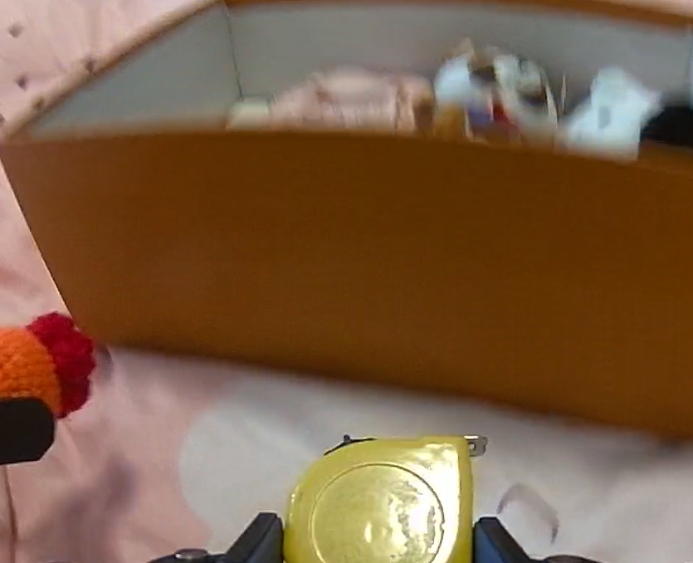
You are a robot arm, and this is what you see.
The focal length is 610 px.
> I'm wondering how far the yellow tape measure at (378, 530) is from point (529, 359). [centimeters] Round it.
11 centimetres.
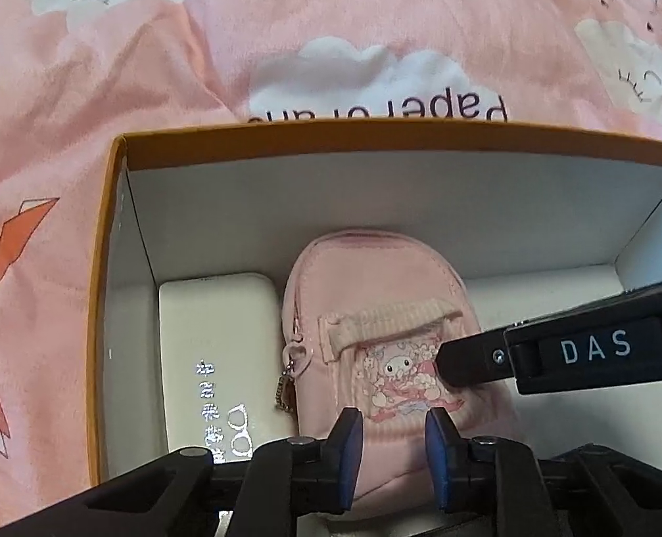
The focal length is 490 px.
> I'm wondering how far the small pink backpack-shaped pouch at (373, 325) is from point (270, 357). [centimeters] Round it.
5 centimetres.
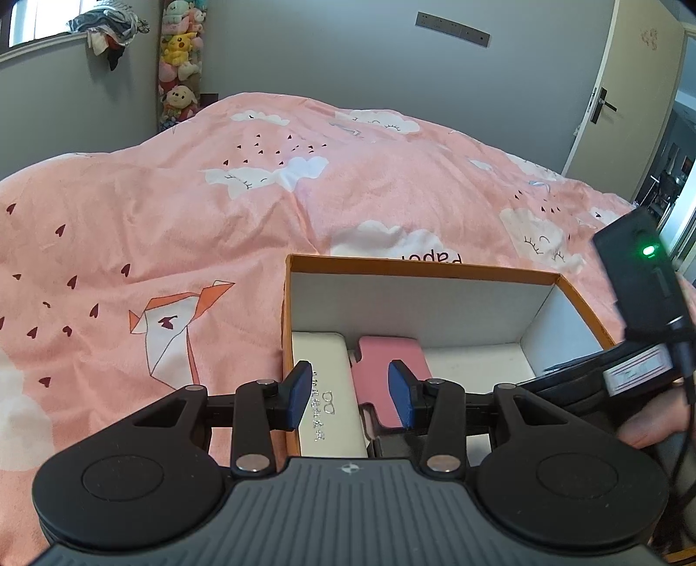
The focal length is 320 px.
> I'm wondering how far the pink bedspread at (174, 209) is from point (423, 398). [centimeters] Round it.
37 centimetres.
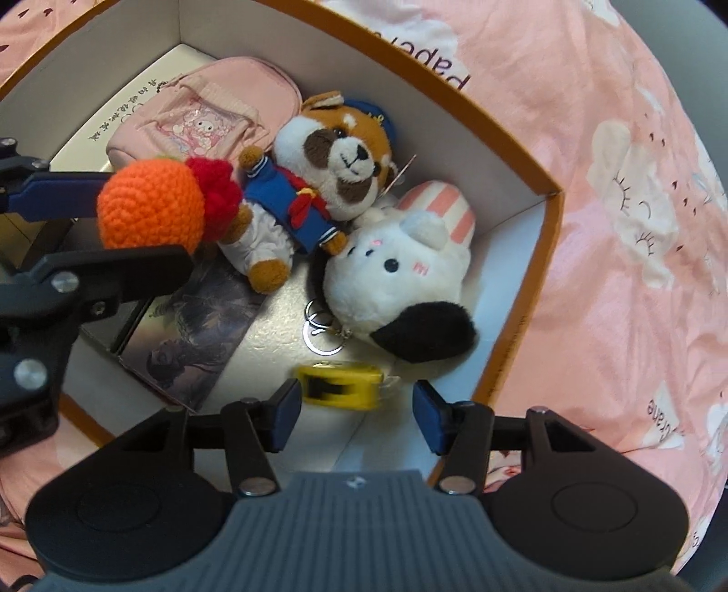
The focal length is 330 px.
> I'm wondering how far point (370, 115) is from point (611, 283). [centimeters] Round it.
24 centimetres.
